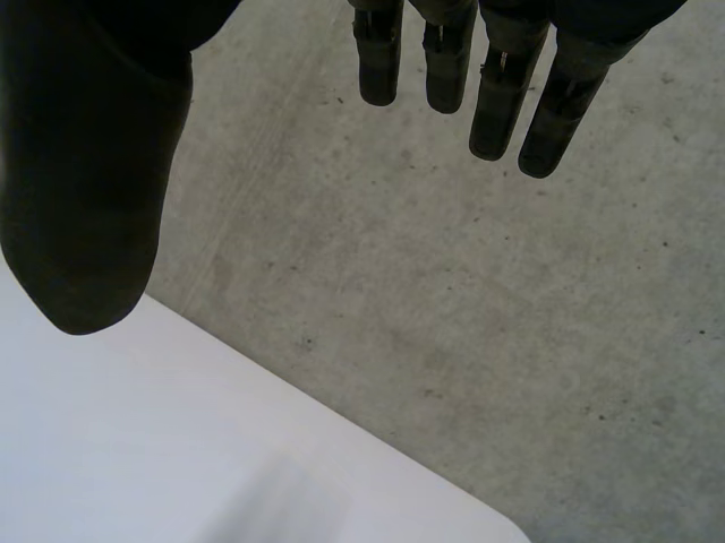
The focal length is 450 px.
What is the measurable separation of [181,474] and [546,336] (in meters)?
0.502

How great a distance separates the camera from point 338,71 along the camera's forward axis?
65.3cm

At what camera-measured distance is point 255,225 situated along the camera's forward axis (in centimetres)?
70.0

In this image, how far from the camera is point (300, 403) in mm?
678

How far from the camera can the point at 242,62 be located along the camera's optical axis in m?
0.675

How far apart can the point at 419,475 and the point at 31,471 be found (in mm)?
486

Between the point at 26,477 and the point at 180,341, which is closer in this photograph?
the point at 26,477

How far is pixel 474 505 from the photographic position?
0.661m

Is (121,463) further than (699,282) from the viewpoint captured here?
No

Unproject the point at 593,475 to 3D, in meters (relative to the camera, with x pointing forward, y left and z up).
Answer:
(0.651, -0.345, -0.306)

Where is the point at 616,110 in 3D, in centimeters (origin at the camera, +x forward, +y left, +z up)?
(59.5, -34.8, 21.2)

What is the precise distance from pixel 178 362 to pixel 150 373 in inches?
2.06

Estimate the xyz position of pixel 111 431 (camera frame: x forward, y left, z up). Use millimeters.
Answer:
(447, 249, -166)

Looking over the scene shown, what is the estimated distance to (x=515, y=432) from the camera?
0.664 m

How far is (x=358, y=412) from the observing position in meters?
0.703

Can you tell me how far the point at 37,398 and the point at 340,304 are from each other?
0.391m

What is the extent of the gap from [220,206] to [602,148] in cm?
56.4

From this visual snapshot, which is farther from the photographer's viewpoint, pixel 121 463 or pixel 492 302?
pixel 492 302

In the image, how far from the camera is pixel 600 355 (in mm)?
632

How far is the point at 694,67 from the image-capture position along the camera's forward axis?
574 millimetres

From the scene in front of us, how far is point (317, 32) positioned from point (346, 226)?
11.37 inches
